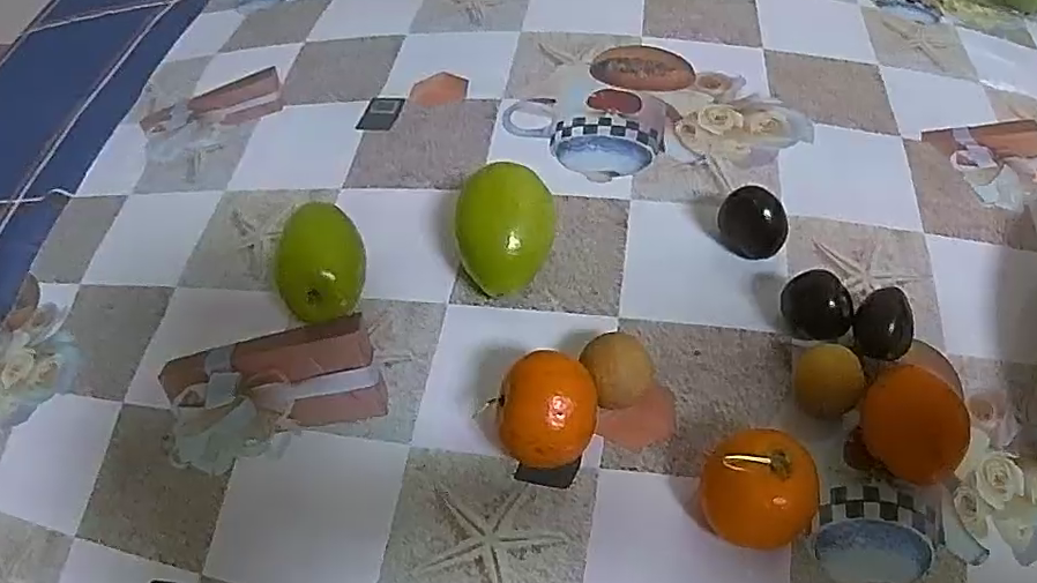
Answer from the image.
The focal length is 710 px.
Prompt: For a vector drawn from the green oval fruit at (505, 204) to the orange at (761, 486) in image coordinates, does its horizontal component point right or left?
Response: right

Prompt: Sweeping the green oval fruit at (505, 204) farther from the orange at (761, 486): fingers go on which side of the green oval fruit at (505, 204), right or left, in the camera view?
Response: right

